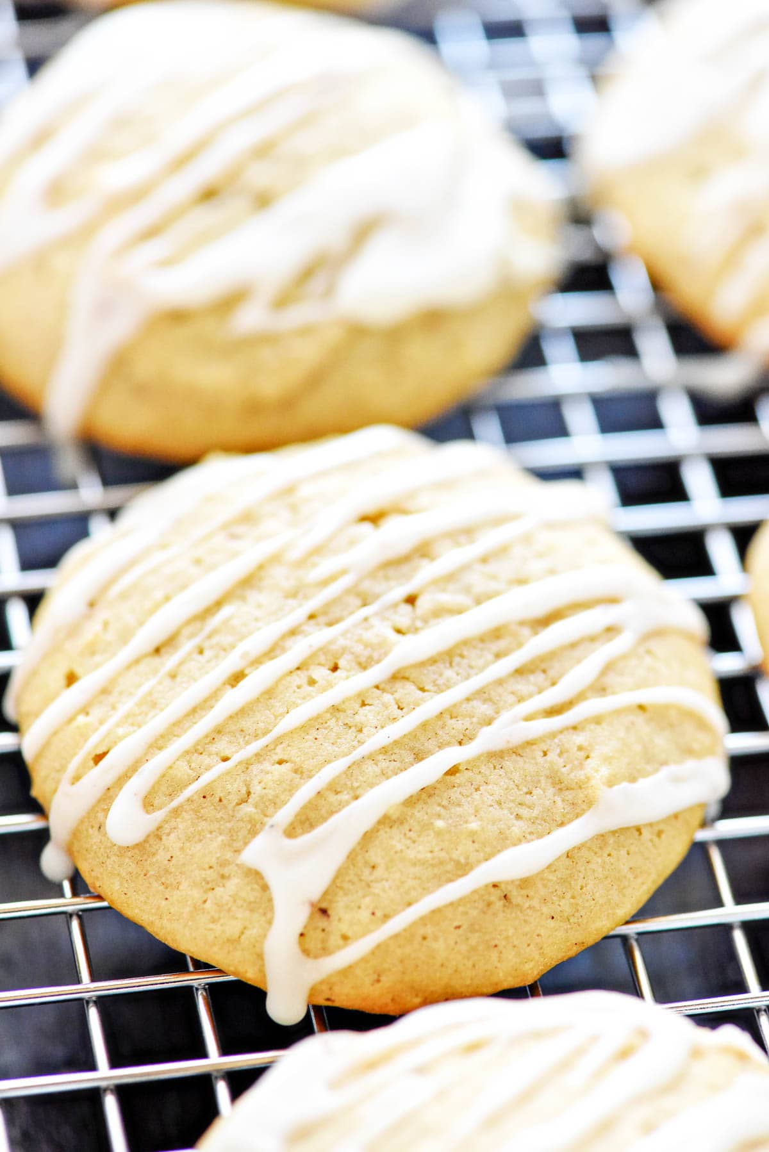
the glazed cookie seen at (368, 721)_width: 68 millimetres
